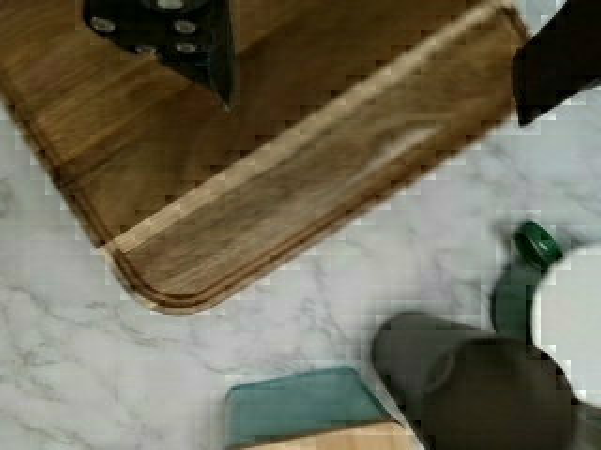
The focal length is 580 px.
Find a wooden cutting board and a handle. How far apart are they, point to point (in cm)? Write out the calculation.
Wooden cutting board: pixel (205, 190), depth ≈ 47.2 cm
Handle: pixel (536, 246), depth ≈ 43.1 cm
Gap across the image ≈ 25.2 cm
Depth gap = 47.2 - 43.1 = 4.1 cm
Distance = sqrt(gap across the image^2 + depth gap^2) = sqrt(25.2^2 + 4.1^2) = 25.5 cm
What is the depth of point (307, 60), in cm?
47.2
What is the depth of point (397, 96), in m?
0.474
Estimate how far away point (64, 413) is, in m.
0.485
